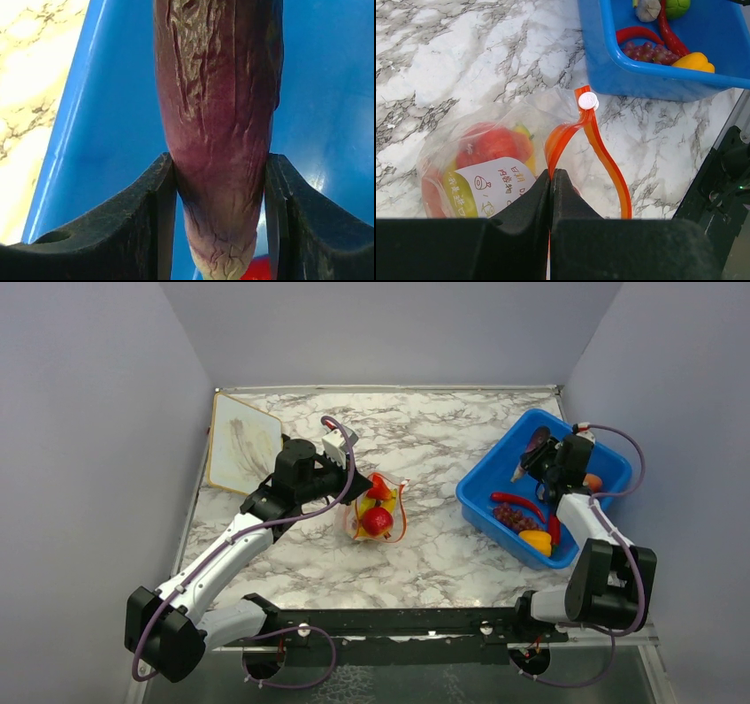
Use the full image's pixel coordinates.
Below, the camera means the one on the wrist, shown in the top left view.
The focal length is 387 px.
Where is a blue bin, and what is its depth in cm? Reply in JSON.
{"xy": [92, 102], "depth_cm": 17.8}
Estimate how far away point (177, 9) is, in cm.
10.2
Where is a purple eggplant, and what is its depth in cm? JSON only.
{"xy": [217, 58], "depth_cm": 10.7}
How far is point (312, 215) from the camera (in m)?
0.09
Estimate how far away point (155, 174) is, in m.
0.12
